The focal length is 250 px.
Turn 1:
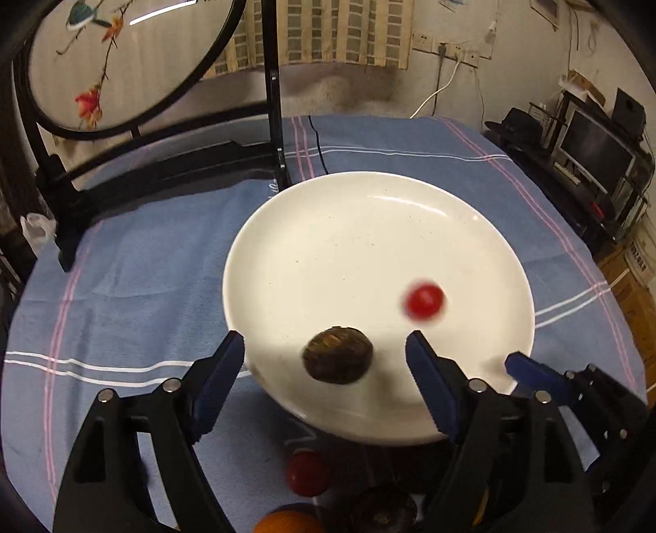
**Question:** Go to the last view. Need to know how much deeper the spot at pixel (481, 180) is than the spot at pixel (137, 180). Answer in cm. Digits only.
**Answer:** 8.1

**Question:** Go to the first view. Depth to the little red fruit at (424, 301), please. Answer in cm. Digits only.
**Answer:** 16.7

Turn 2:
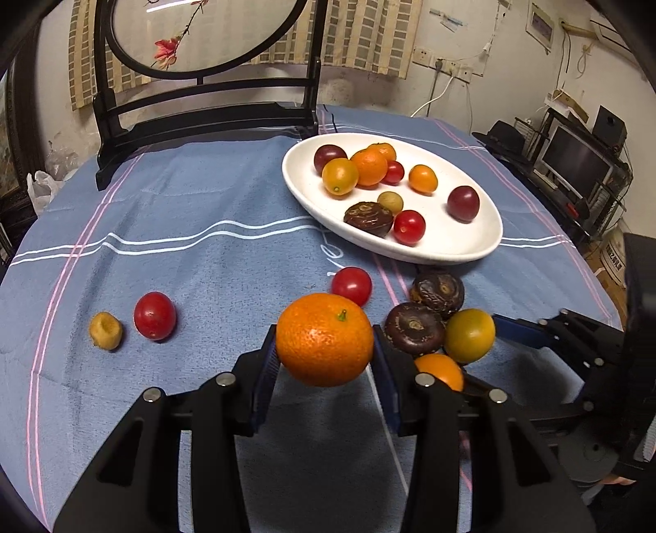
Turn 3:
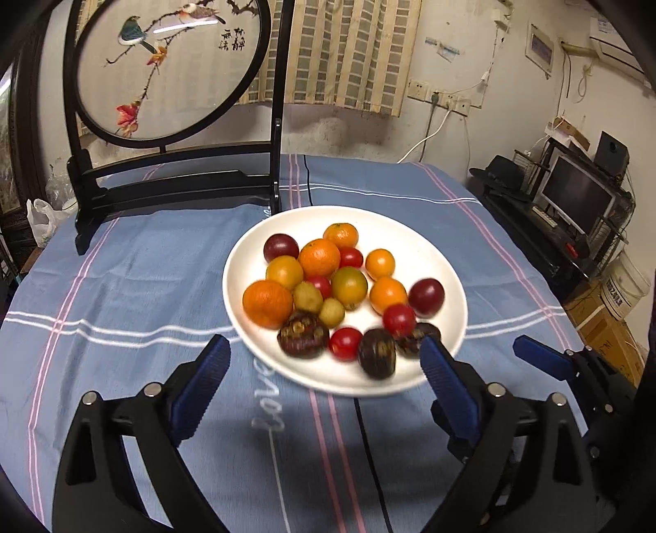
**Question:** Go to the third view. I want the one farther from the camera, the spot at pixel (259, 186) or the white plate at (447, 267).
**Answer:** spot at pixel (259, 186)

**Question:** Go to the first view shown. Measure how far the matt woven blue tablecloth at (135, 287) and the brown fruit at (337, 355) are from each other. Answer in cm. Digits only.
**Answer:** 20.7

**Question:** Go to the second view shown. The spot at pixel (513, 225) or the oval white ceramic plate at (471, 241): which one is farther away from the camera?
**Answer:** spot at pixel (513, 225)

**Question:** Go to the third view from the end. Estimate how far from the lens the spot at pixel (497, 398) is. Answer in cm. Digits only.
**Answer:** 6.1

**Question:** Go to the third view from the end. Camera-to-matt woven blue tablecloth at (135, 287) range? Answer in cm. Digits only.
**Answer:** 20.0

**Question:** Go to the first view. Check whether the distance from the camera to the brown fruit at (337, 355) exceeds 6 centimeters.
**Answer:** yes

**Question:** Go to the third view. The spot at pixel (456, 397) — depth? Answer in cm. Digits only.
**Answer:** 7.3

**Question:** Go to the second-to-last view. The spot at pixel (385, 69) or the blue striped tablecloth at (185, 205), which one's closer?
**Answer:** blue striped tablecloth at (185, 205)

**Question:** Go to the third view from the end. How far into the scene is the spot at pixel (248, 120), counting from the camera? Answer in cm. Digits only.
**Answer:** 43.4

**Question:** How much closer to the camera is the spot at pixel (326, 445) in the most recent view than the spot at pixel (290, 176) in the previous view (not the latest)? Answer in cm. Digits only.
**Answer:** 6.9

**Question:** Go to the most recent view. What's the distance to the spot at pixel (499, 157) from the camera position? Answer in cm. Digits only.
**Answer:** 87.7

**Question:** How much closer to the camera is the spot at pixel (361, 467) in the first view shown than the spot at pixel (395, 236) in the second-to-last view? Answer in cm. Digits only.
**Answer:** 10.0

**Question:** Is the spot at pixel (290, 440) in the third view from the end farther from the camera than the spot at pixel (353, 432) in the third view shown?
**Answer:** no

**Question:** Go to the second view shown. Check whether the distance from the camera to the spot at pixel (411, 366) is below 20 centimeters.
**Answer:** yes

